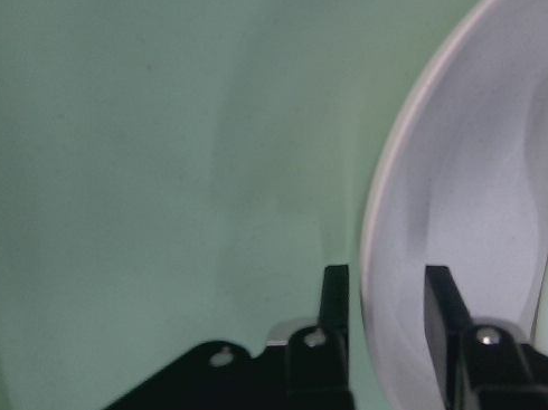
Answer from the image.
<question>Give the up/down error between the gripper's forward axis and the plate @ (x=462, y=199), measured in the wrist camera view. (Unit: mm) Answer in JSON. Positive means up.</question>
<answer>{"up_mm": 25}</answer>
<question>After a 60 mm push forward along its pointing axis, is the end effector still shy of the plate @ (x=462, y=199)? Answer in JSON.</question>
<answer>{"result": false}</answer>
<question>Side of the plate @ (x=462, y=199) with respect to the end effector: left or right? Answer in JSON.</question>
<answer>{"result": "right"}</answer>
